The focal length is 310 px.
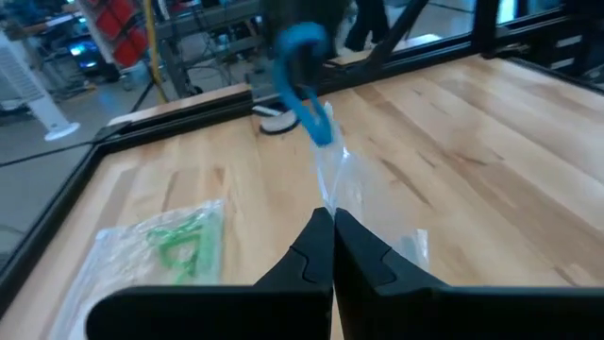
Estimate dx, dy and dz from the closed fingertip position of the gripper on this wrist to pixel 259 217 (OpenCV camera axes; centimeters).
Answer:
(-6.0, 3.0, 22.8)

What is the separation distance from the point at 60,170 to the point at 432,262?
8.783 feet

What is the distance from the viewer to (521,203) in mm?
281

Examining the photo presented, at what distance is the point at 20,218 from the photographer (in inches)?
69.57

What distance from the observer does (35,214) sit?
1766 millimetres

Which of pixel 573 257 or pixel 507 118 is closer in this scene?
pixel 573 257

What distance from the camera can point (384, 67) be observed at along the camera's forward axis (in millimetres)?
563

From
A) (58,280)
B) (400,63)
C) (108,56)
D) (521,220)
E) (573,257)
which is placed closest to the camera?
(573,257)

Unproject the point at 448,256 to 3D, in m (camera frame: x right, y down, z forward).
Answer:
(0.120, 0.070, 0.254)

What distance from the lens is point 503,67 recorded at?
50.7 cm

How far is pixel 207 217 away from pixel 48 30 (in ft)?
13.978

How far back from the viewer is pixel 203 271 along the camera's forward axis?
0.292 meters

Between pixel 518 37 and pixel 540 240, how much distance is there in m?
0.494

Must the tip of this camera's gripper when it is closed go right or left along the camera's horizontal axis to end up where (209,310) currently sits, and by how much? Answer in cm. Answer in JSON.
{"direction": "left", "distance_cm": 2.1}

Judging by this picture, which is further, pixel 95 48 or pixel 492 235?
pixel 95 48

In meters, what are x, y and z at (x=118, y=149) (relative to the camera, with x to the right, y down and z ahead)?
(-0.331, -0.041, 0.540)

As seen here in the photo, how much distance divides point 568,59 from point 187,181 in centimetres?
75.3

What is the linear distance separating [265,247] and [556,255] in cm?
24.3

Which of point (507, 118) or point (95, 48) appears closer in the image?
point (507, 118)

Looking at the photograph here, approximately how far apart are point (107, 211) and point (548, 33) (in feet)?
2.654

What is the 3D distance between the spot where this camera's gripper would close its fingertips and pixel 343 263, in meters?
0.031

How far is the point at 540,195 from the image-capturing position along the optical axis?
0.284 m

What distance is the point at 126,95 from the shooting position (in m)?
3.315

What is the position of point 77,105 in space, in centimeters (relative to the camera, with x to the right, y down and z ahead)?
(-255.2, -76.0, 340.6)

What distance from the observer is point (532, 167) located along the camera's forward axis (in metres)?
0.314

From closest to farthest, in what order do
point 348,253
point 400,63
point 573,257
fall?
1. point 348,253
2. point 573,257
3. point 400,63

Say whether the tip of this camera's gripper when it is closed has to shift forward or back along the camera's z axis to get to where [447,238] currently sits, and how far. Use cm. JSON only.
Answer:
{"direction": "forward", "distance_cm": 15.9}
